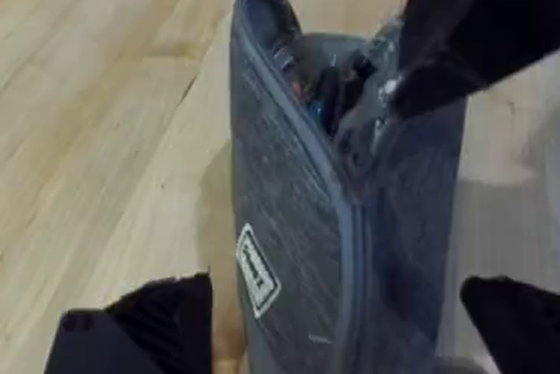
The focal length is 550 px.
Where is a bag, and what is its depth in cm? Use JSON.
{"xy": [343, 193], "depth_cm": 18.6}
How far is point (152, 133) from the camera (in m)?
0.360
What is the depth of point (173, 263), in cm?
29.4
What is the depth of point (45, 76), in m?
0.410
